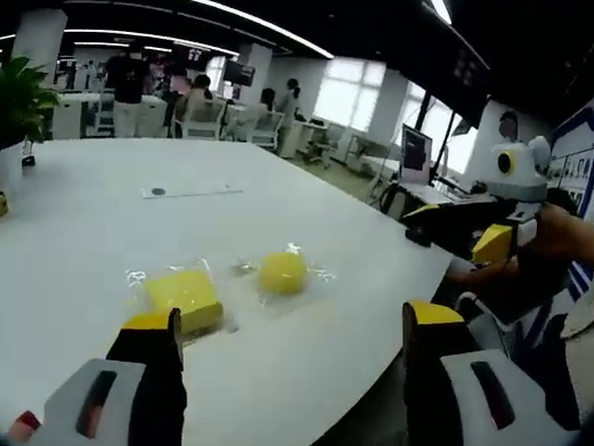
Input: I need the width of the round yellow block at (283,272).
Output: Looks like 7.7 cm.
Input: Report the point-to-point distance between the round yellow block at (283,272) and the square yellow block at (184,294).
Output: Best guess: 16.0 cm.
Input: Which one is farther, camera-wise: the round yellow block at (283,272) or the square yellow block at (184,294)?
Output: The round yellow block is deeper.
